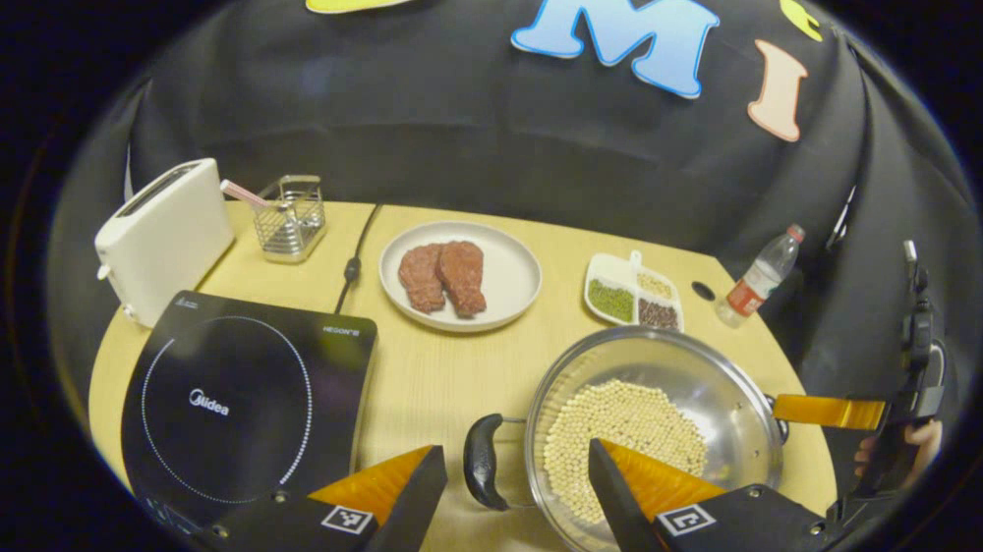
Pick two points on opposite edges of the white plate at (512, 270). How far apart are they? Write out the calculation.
True size ≈ 21.3 cm
Edge pixels: (379, 276), (541, 276)
Size in pixels = 541 − 379 = 162 px
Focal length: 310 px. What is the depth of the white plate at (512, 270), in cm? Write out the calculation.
Distance = focal length × true size / size in pixels = 310 × 21.3 / 162 = 40.8 cm
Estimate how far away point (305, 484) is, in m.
0.148
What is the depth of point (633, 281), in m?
0.480
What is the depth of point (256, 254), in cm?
37.1
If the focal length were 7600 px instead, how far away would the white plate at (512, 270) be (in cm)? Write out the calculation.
Distance = focal length × true size / size in pixels = 7600 × 21.3 / 162 = 999.3 cm
